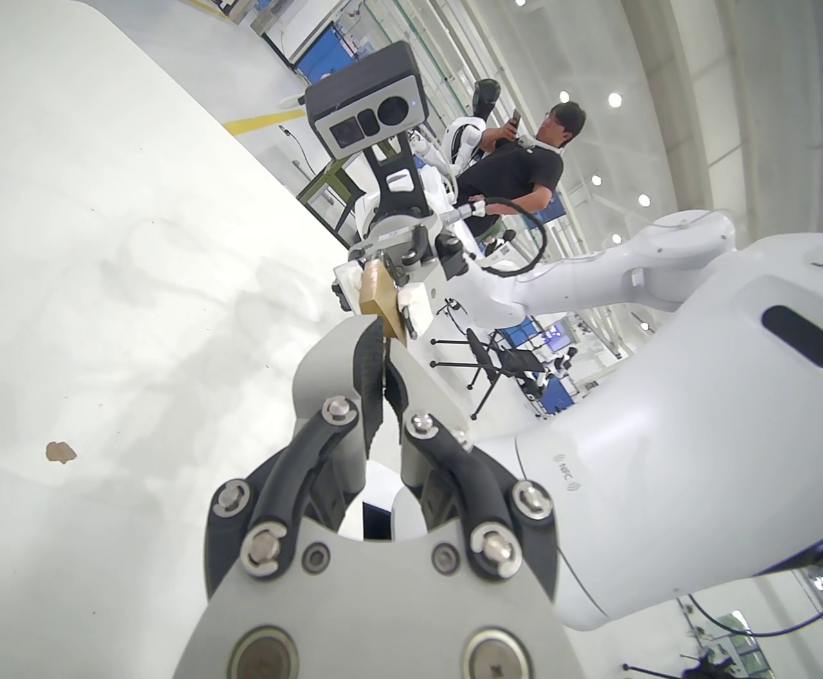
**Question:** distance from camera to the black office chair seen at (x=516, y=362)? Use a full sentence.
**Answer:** The scene depth at the black office chair seen at (x=516, y=362) is 309.6 centimeters.

